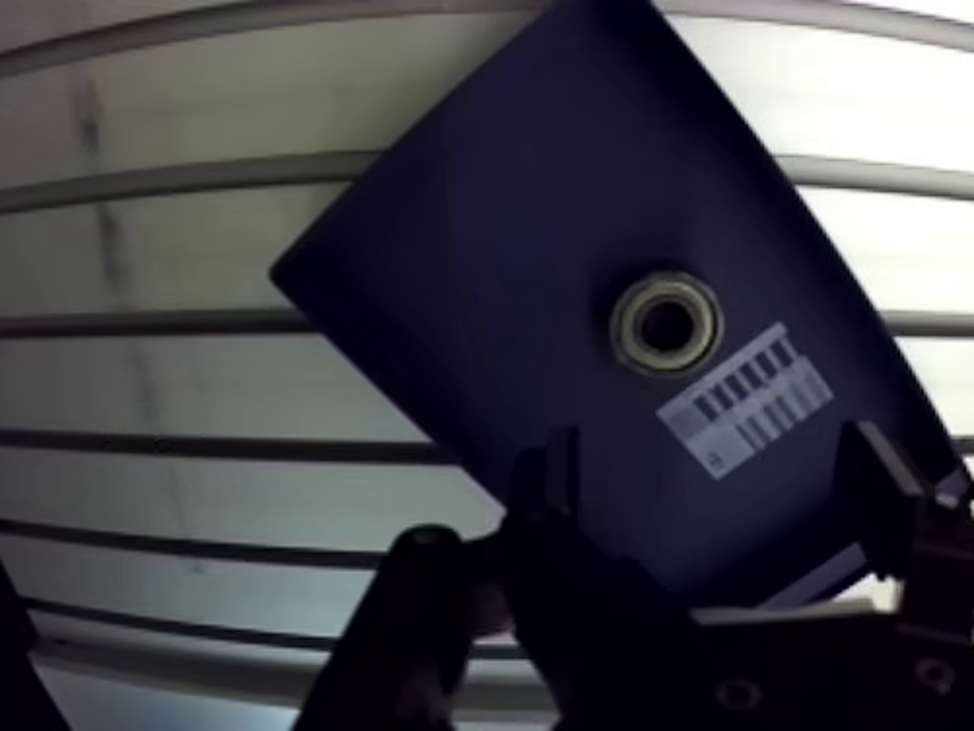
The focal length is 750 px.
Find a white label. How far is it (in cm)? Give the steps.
Location: (741, 407)
Endpoints: (687, 447), (807, 358)
Apparent size = sqrt((807 - 687)**2 + (447 - 358)**2) = 149 px
True size ~ 5.0 cm
Depth = focal length * true size / apparent size = 750 * 5.0 / 149 = 25.2 cm
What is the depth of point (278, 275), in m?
0.194
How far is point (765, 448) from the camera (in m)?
0.251
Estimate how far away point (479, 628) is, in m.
0.127
